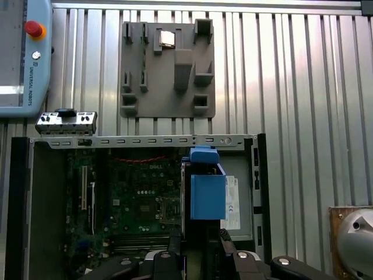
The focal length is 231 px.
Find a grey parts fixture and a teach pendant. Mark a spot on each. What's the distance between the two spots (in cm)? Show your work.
Grey parts fixture: at (169, 66), depth ≈ 50.8 cm
Teach pendant: at (24, 52), depth ≈ 46.7 cm
Gap in the image plane ≈ 29.6 cm
Depth gap = 50.8 − 46.7 = 4.1 cm
Straight-line distance = √(gap in the image plane² + depth gap²) = √(29.6² + 4.1²) = 29.9 cm
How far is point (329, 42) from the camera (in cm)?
54.4
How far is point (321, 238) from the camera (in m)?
0.50
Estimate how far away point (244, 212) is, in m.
0.34
